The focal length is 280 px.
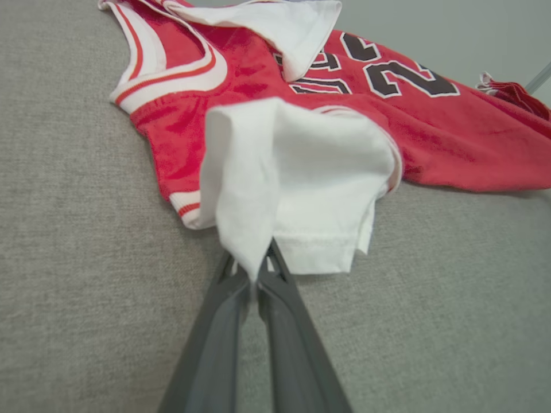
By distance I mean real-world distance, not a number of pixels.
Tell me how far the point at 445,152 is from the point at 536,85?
121.9 centimetres

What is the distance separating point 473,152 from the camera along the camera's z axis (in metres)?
0.232

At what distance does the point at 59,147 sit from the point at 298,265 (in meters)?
0.115

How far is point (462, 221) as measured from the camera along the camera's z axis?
0.198 meters

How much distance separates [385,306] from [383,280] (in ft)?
0.043

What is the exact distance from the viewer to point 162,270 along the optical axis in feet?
0.342

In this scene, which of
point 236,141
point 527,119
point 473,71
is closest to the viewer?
point 236,141

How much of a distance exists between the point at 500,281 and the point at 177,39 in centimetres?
27.3

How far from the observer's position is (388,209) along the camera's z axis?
0.572 feet

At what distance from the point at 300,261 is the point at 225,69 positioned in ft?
0.478

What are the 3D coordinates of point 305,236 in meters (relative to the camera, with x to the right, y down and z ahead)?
(0.012, 0.012, 0.113)

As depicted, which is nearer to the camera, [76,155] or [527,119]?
[76,155]

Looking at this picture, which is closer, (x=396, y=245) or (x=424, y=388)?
(x=424, y=388)

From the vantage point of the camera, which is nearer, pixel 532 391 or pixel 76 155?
pixel 76 155

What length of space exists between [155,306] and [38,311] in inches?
1.42

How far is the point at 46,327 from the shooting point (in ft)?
0.265

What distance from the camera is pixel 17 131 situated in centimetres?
11.5

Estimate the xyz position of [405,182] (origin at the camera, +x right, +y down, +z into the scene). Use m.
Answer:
(0.088, -0.016, 0.197)

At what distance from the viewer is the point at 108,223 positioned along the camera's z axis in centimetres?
10.6

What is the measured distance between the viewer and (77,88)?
14.3 cm

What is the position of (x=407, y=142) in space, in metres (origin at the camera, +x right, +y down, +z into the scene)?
(0.094, -0.046, 0.209)

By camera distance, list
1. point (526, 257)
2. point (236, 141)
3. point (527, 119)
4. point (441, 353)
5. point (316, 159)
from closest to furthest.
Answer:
1. point (236, 141)
2. point (316, 159)
3. point (441, 353)
4. point (526, 257)
5. point (527, 119)

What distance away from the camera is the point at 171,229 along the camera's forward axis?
11.5cm
